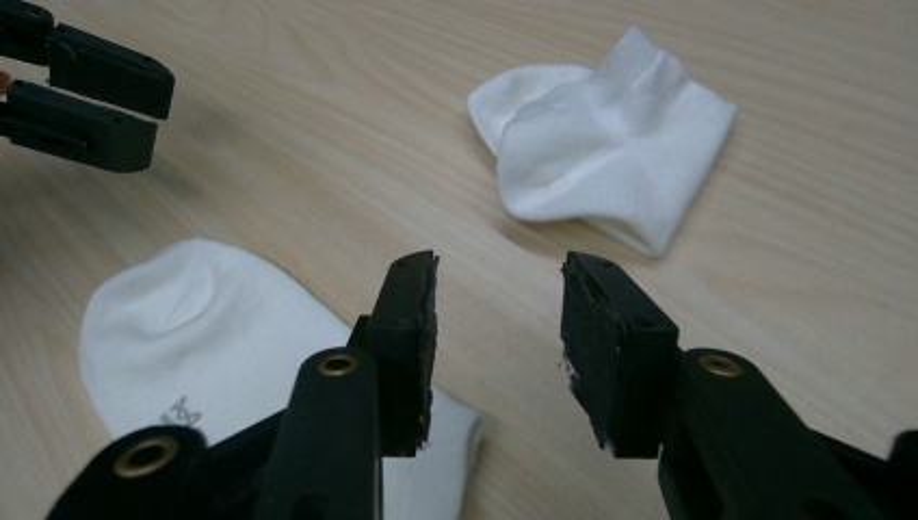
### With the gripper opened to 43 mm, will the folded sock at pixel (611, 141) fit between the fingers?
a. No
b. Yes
a. No

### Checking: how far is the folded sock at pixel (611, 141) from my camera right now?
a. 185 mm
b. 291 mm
a. 185 mm

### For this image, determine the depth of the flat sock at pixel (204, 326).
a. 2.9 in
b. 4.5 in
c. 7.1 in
c. 7.1 in

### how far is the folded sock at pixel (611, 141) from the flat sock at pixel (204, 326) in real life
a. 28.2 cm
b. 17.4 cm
b. 17.4 cm

